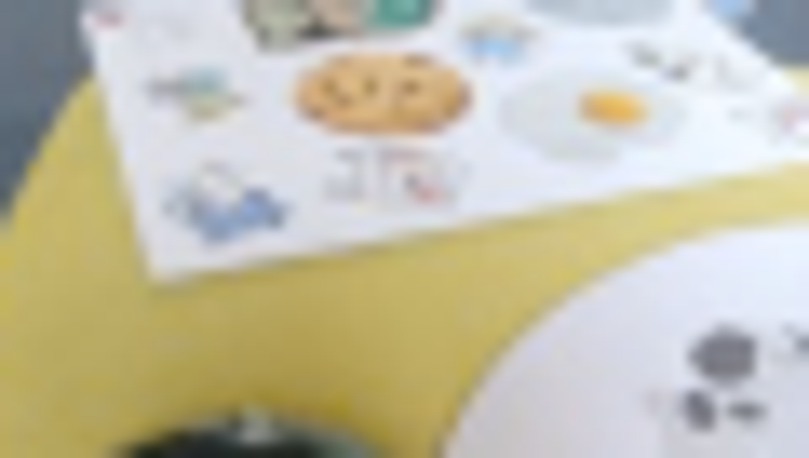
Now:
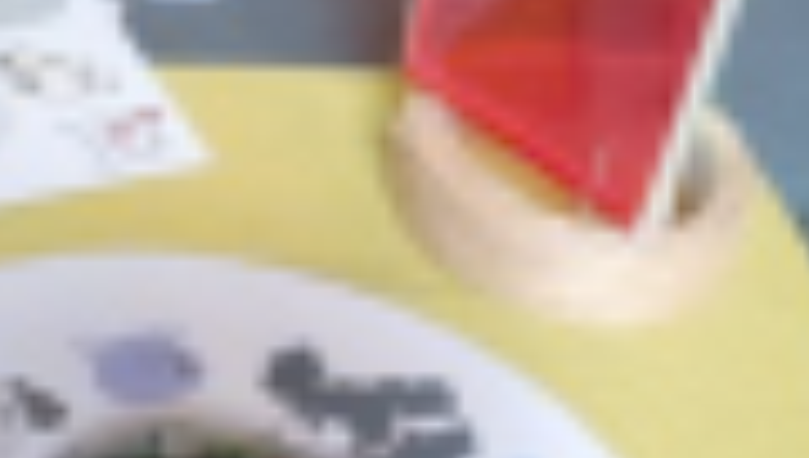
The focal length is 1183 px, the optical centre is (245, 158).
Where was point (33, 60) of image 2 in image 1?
[673, 55]
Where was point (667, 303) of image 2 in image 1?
out of view
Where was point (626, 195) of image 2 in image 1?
out of view
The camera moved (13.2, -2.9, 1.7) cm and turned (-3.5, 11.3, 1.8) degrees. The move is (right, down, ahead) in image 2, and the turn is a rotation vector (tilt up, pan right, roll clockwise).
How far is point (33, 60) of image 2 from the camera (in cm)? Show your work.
Same point in image 1: (673, 55)
Lens distortion: too large to triangulate
Estimated depth ≈ 37.1 cm
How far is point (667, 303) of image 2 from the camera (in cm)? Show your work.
Same point in image 1: out of view, so can't triangulate
Estimated depth ≈ 30.2 cm
